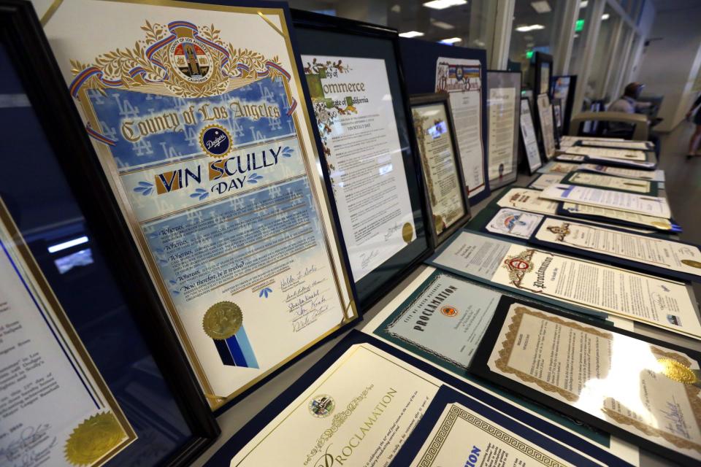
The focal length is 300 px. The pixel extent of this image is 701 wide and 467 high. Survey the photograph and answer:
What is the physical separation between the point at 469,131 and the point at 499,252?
453mm

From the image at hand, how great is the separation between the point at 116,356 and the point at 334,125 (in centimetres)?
47

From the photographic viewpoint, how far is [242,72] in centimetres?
41

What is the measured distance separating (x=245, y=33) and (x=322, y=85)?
0.16 metres

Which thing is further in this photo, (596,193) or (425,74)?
(596,193)

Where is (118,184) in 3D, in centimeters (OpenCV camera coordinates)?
(-25, -5, 33)

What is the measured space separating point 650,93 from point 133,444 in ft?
27.0

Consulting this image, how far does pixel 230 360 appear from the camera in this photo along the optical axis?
0.42 metres

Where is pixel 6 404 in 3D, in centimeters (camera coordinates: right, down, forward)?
(-30, 15, 26)

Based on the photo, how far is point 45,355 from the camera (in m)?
0.28

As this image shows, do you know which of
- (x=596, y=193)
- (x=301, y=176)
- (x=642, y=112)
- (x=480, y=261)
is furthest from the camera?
(x=642, y=112)

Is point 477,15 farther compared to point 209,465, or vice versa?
point 477,15

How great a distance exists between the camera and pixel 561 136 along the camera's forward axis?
2.35 metres

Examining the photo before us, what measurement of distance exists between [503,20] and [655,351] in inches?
57.0

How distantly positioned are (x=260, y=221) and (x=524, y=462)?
0.45 meters

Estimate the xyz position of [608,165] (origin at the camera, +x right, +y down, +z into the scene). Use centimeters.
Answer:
(128, -34, 150)

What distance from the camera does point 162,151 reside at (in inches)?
14.1

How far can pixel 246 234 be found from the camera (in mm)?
426

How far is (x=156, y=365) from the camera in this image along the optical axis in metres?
0.34

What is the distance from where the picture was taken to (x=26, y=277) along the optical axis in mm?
265

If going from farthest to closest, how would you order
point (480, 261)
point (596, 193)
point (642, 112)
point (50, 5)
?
1. point (642, 112)
2. point (596, 193)
3. point (480, 261)
4. point (50, 5)

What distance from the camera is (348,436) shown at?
0.40 m
